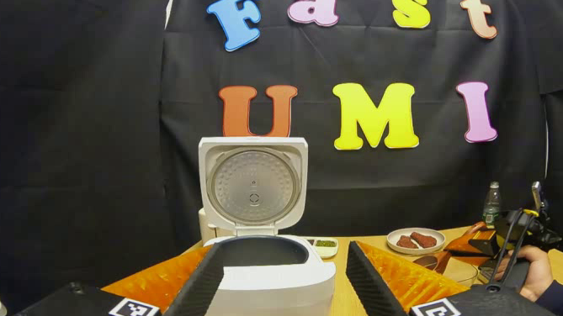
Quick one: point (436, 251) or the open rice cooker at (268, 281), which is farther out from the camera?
Point (436, 251).

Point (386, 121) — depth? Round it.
100cm.

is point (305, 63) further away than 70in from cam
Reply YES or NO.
NO.

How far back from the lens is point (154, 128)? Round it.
100cm.

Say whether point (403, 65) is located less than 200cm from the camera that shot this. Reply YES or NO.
YES.

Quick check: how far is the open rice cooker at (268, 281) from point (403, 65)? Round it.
105cm.

